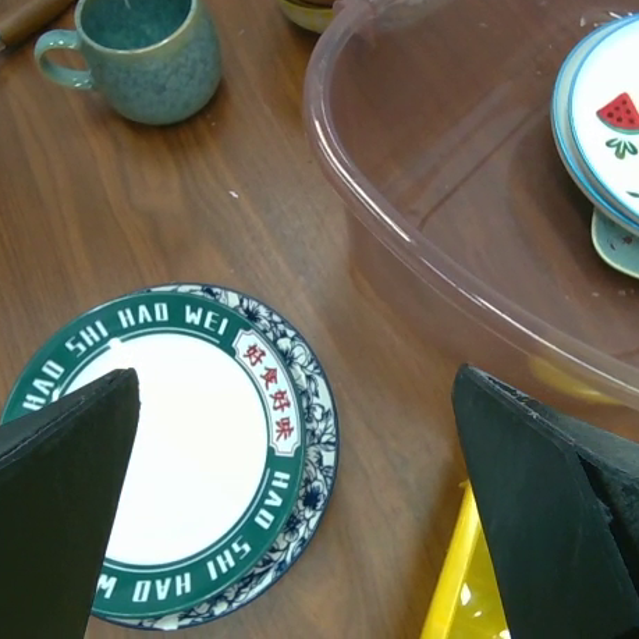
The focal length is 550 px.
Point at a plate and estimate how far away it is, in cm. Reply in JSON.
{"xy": [215, 471], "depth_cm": 35.0}
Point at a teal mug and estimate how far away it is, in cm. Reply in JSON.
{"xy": [131, 4], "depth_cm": 44.7}
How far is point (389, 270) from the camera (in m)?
0.407
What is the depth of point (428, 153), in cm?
44.1
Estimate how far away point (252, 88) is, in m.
0.476
